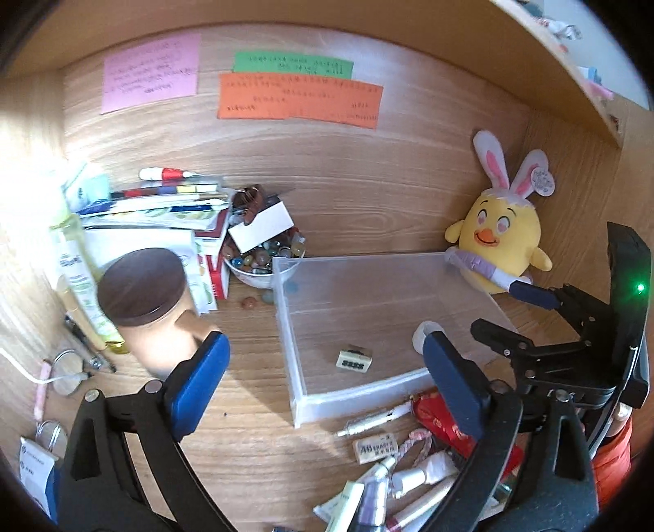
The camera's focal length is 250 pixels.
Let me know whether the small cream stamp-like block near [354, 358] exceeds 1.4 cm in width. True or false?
True
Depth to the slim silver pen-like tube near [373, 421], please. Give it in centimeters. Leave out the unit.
20.5
